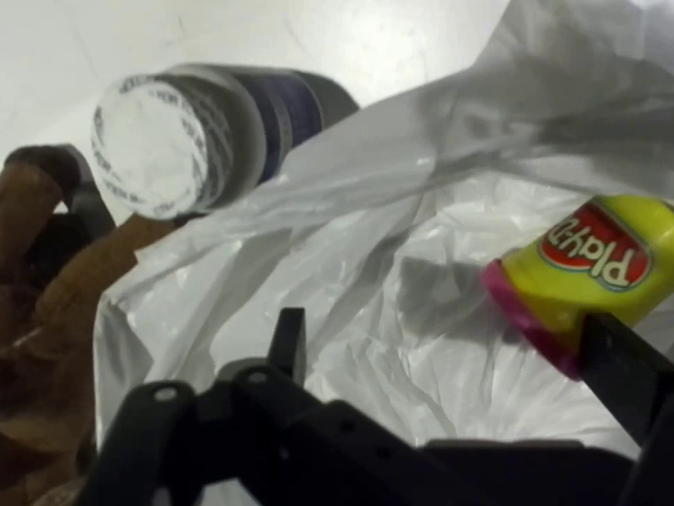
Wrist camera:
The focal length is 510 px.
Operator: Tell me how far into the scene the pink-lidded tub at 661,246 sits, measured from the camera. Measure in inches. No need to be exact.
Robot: 6 in
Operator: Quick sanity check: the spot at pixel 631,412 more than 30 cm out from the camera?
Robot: no
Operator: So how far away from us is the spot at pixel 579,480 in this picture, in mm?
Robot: 86 mm
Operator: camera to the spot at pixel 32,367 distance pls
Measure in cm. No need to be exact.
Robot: 21 cm
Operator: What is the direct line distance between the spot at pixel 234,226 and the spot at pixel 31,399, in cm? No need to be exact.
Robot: 13 cm
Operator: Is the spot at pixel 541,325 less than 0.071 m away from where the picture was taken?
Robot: no
